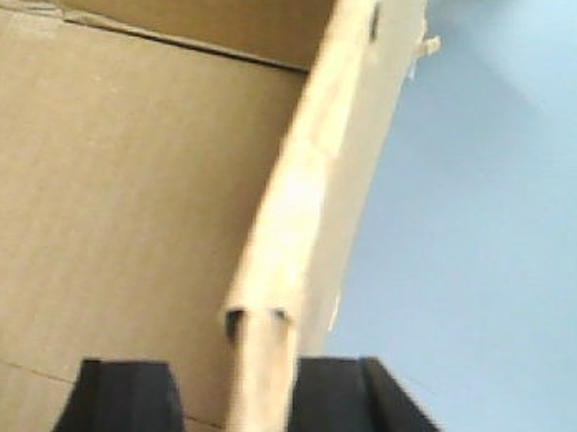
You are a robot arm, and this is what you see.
So which is further, the spot at pixel (200, 181) or the spot at pixel (311, 250)? the spot at pixel (200, 181)
Distance from the spot at pixel (221, 78) to the spot at pixel (72, 236)? Measure in cm. 9.0 cm
How far are the spot at pixel (205, 200) and the spot at pixel (50, 233) from each other? Measure in cm. 6.1 cm
When you look at this picture and think about how far things are from the camera, which would you say is nearer, the spot at pixel (110, 389) or the spot at pixel (221, 78)? the spot at pixel (110, 389)
Say how far the spot at pixel (200, 181) is from the spot at pixel (110, 389). Measure in cm. 22.8 cm
